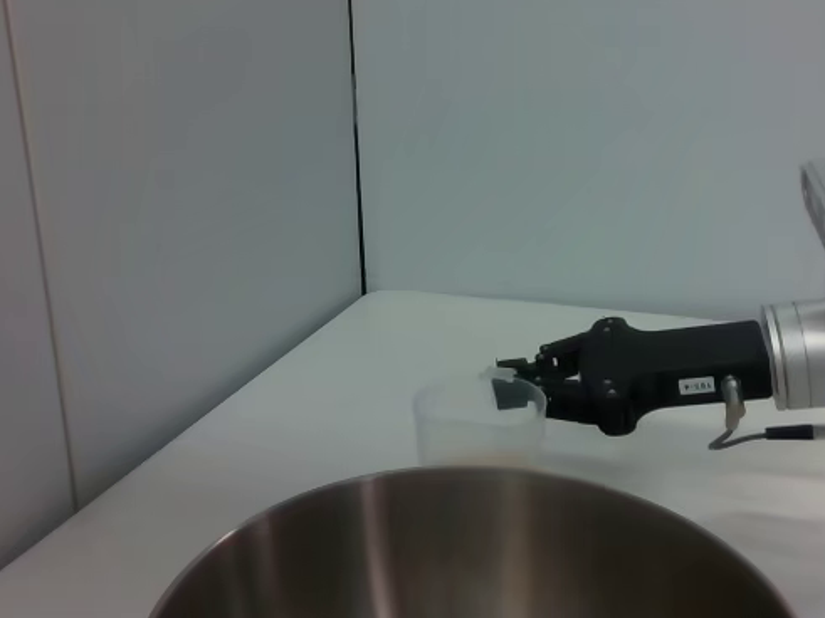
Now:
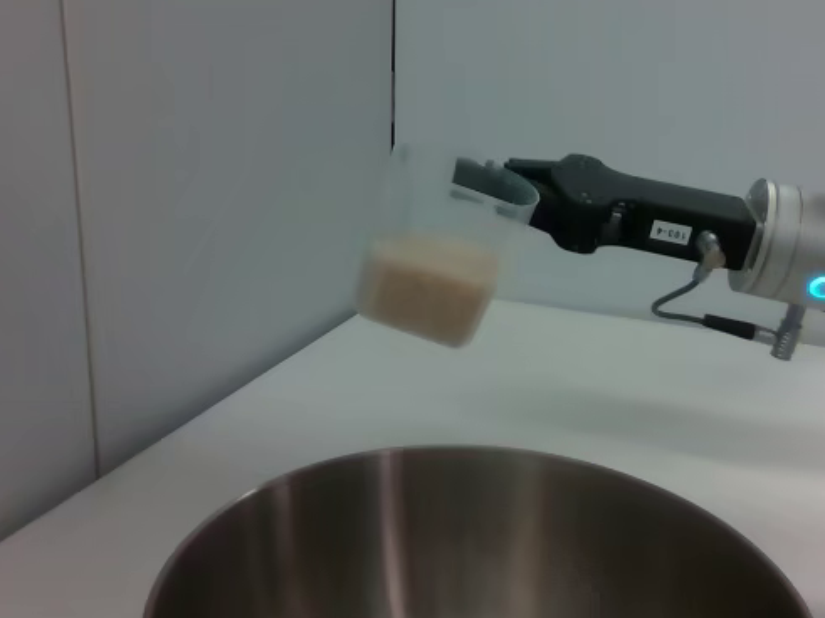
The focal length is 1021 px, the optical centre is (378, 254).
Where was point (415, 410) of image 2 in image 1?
[395, 418]
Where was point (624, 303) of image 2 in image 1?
[597, 292]
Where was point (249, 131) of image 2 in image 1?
[209, 145]
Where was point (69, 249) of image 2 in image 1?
[31, 281]
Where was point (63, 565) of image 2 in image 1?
[44, 606]
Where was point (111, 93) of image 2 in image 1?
[64, 119]
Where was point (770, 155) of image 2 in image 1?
[734, 138]
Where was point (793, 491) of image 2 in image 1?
[776, 478]
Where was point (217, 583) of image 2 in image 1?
out of view
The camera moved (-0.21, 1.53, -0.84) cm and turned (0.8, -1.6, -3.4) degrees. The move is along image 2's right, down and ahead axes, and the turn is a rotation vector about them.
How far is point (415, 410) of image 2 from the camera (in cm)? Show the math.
Same point in image 1: (395, 418)
Lens distortion: small
With the camera's turn undone = (395, 418) rotated by (-0.8, 1.6, 3.4) degrees = (413, 434)
Parallax in y = 434 - 410 = 24 px
Pixels from centre = 434 - 254 = 180 px
Depth = (focal length * move down - pixels from centre * move ahead) / parallax = (1021 * 1.53 - 180 * (-0.84)) / 24 = (1562.13 - (-151.2)) / 24 = 1713.33 / 24 = 71.4 cm
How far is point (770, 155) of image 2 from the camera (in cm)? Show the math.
Same point in image 1: (734, 138)
Lens distortion: small
With the camera's turn undone = (734, 138) rotated by (-0.8, 1.6, 3.4) degrees = (772, 174)
Parallax in y = 174 - 155 = 19 px
Pixels from centre = 174 - 254 = -80 px
Depth = (focal length * move down - pixels from centre * move ahead) / parallax = (1021 * 1.53 - (-80) * (-0.84)) / 19 = (1562.13 - 67.2) / 19 = 1494.93 / 19 = 78.7 cm
